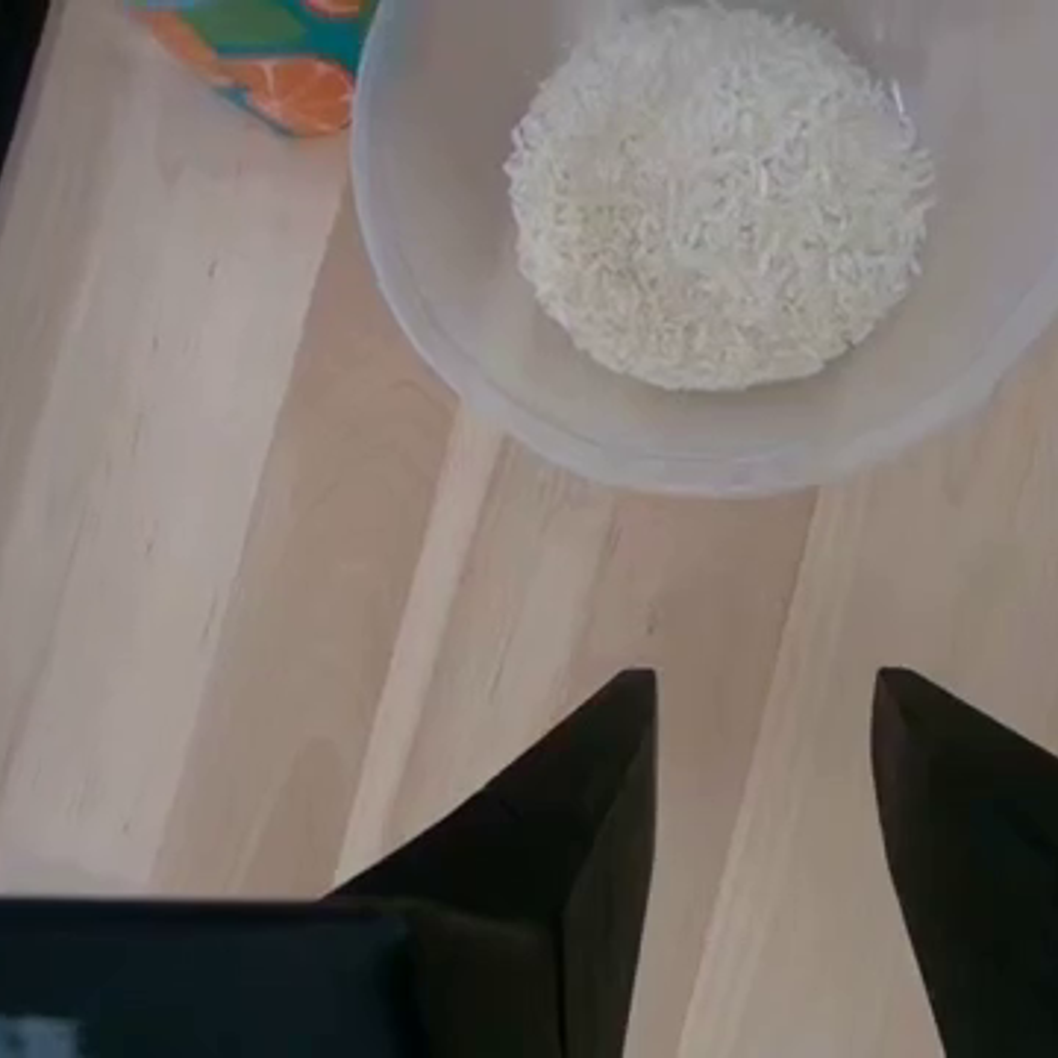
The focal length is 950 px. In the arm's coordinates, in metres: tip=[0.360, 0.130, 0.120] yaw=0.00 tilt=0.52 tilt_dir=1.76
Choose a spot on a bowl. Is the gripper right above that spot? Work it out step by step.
Bowl: pixel (994, 69)
Where the gripper would land: (773, 696)
Error right in the image ≈ 0.051 m
Error up in the image ≈ 0.135 m
Image right, in the arm's axes = (cos(yaw), sin(yaw)) = (cos(0.00), sin(0.00)) = (1.000, 0.000)
Image up, in the arm's axes = (-sin(yaw), cos(yaw)) = (0.000, 1.000)
Move = error right × image right + error up × image up = 0.051 × (1.000, 0.000) + 0.135 × (0.000, 1.000) = (0.051, 0.135) m
Target = tip + move = (0.360, 0.130) + (0.051, 0.135) = (0.411, 0.265) m
Length of the move = √(0.051² + 0.135²) = 0.144 m
Lined up (within 0.02 m)? 0.144 ≥ 0.02, so no
